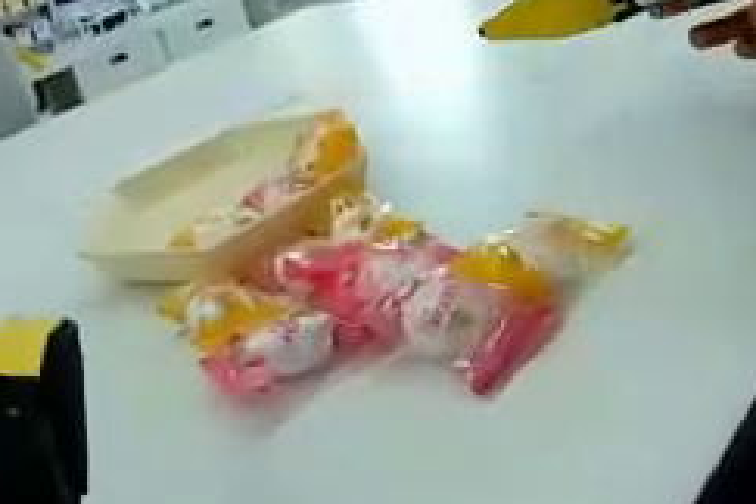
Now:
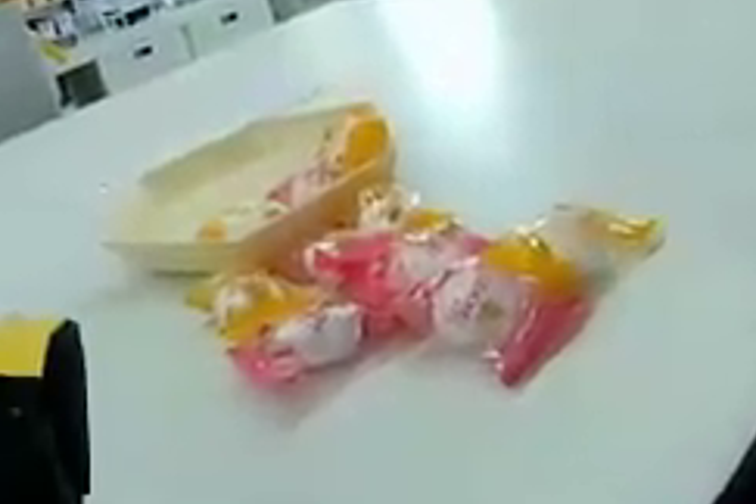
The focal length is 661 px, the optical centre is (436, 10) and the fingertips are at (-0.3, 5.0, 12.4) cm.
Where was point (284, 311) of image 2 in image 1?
[255, 320]
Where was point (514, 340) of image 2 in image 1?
[485, 349]
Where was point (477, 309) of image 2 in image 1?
[447, 318]
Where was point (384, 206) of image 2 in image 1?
[354, 215]
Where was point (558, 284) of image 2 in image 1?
[528, 293]
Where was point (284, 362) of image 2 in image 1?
[256, 371]
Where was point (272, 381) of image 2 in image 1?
[244, 390]
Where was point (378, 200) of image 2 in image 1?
[348, 208]
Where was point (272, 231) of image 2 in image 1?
[243, 239]
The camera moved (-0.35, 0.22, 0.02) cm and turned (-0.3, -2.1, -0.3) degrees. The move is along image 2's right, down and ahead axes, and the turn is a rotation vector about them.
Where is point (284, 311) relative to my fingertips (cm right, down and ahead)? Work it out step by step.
In image 1: (255, 320)
Lens distortion: too large to triangulate
Estimated depth ~ 26.1 cm
Right of the camera ~ -6.6 cm
Down from the camera ~ 13.1 cm
Offset = (right, down, depth) - fingertips = (-6.6, 13.1, 26.1) - (-0.3, 5.0, 12.4) = (-6.3, 8.1, 13.7) cm
Between the fingers? no
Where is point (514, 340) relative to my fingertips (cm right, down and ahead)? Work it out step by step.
In image 1: (485, 349)
Lens distortion: too large to triangulate
Estimated depth ~ 21.6 cm
Right of the camera ~ 2.8 cm
Down from the camera ~ 11.9 cm
Offset = (right, down, depth) - fingertips = (2.8, 11.9, 21.6) - (-0.3, 5.0, 12.4) = (3.1, 6.9, 9.2) cm
Between the fingers? no
